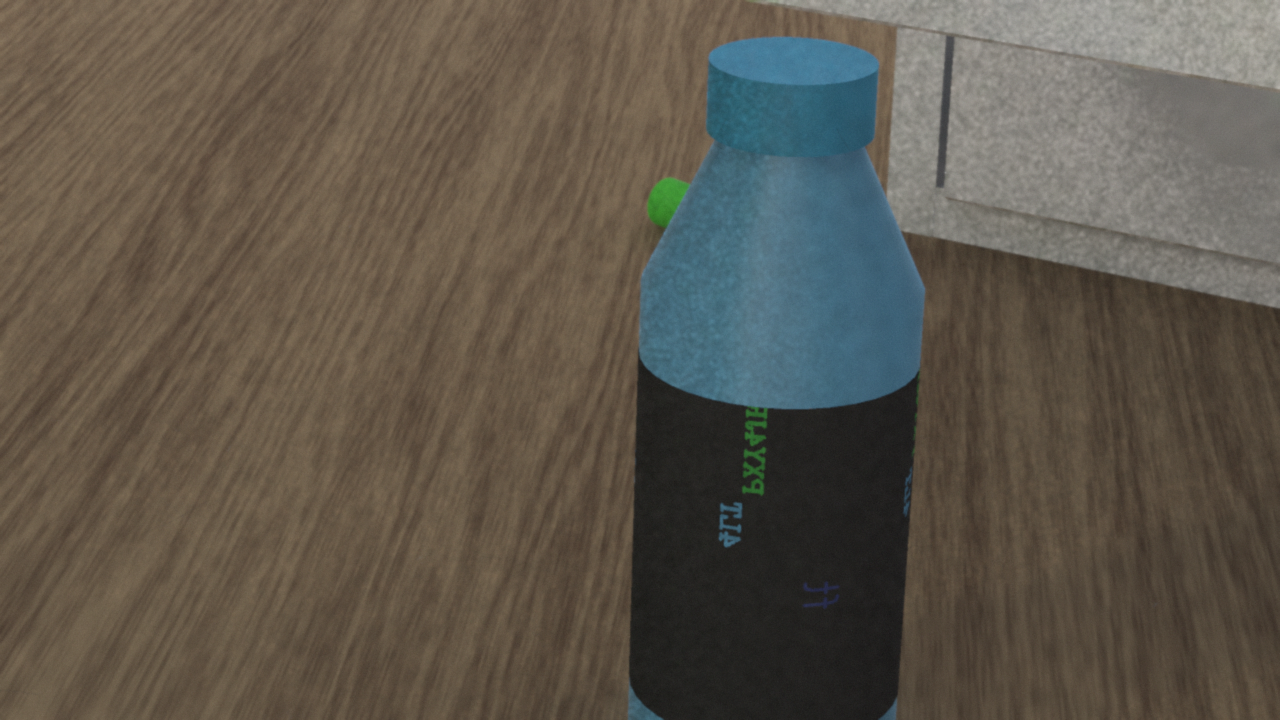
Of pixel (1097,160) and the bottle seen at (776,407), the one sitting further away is pixel (1097,160).
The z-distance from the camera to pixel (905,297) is 51.7 cm.
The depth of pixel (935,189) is 83.7 cm.
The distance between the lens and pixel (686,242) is 51.6 cm.
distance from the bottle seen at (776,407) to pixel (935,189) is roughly 33.7 cm
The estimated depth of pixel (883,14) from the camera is 59.4 cm.
